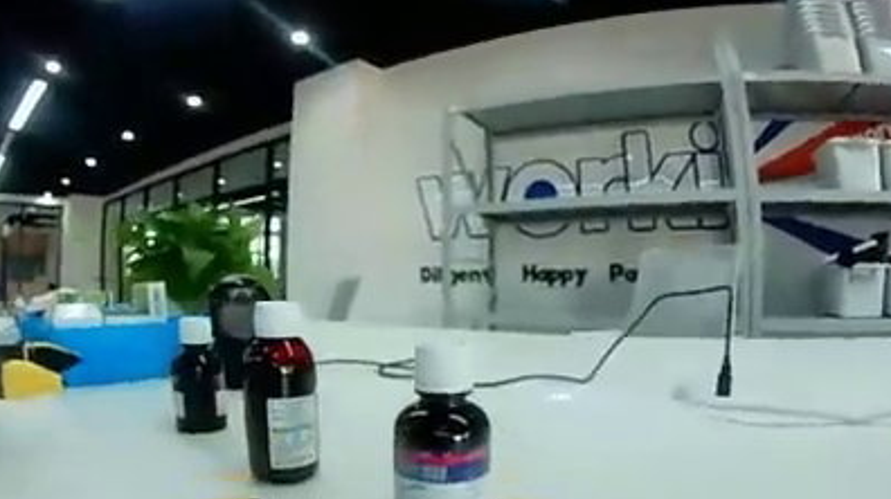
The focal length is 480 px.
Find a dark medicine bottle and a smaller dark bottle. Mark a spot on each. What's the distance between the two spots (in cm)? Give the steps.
Dark medicine bottle: pixel (444, 432), depth ≈ 20.5 cm
Smaller dark bottle: pixel (199, 394), depth ≈ 37.0 cm
Offset across the image ≈ 18.9 cm
Depth offset = 37.0 − 20.5 = 16.5 cm
Total distance = √(offset across the image² + depth offset²) = √(18.9² + 16.5²) = 25.1 cm
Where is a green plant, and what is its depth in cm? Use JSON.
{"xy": [187, 248], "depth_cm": 85.5}
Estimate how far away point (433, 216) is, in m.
3.176
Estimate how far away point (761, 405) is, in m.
0.354
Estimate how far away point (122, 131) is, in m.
4.611
